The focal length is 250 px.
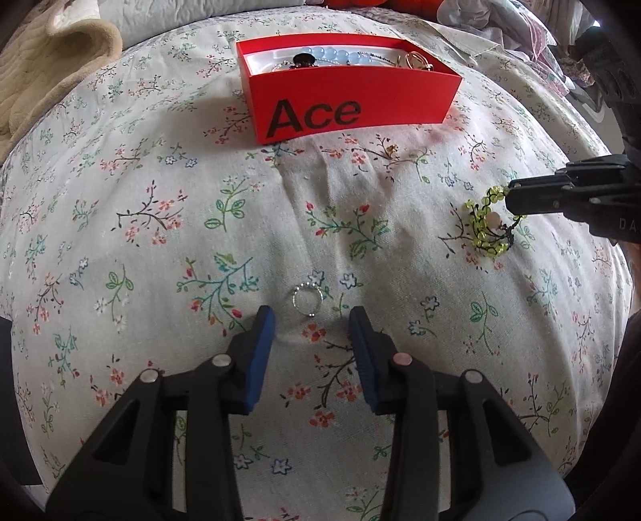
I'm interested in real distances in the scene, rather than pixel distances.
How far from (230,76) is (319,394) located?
30.0cm

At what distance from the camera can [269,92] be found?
12.8 cm

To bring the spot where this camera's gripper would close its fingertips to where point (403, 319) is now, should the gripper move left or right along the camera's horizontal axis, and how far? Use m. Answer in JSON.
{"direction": "right", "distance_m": 0.048}

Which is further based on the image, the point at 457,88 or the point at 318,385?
the point at 457,88

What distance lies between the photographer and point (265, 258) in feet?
0.428

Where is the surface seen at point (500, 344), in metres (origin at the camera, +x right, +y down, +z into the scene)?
(0.102, 0.050, 0.096)

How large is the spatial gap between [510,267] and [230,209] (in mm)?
183

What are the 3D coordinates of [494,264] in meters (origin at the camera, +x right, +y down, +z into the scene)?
(0.115, 0.008, 0.122)

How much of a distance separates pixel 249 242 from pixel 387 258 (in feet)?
0.248

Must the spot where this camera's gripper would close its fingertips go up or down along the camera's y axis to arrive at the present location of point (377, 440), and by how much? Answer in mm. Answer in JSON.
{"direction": "down", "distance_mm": 51}

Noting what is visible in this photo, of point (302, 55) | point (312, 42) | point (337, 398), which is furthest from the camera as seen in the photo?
point (312, 42)

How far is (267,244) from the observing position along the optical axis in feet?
0.441

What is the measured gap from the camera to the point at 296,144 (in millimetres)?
168

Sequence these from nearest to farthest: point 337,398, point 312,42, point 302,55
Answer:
point 337,398 → point 302,55 → point 312,42

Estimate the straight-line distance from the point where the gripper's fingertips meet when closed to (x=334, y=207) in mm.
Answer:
65

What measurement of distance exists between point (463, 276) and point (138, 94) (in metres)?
0.446

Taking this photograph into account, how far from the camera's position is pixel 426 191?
14.5cm

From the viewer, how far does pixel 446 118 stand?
19.4 centimetres

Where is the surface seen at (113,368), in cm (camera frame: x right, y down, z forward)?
(-11.1, 6.6, 9.5)

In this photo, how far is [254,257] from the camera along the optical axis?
130 millimetres

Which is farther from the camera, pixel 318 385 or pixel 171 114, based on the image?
pixel 171 114

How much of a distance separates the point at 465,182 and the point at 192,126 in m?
0.225

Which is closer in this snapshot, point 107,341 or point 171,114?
point 107,341

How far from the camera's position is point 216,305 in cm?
11.8

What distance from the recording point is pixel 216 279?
0.405 feet

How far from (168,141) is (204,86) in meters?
0.117

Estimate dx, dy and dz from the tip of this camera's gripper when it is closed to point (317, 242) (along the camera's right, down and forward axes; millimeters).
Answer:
(4, -40, 6)
